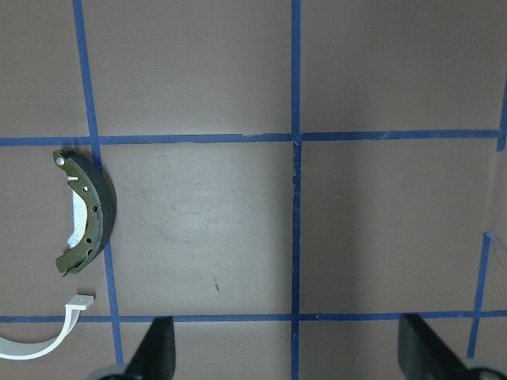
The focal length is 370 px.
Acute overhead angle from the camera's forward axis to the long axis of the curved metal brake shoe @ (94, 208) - 2 deg
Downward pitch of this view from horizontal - 77 deg
